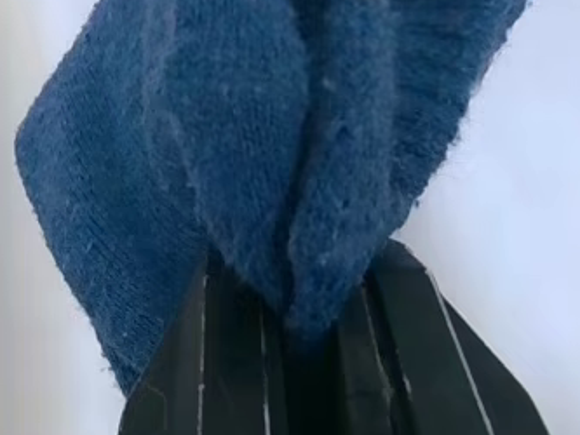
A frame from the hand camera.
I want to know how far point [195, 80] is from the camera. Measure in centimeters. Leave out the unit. 6.8
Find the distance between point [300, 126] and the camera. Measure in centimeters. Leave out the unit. 7.1
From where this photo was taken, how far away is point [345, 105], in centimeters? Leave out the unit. 7.0
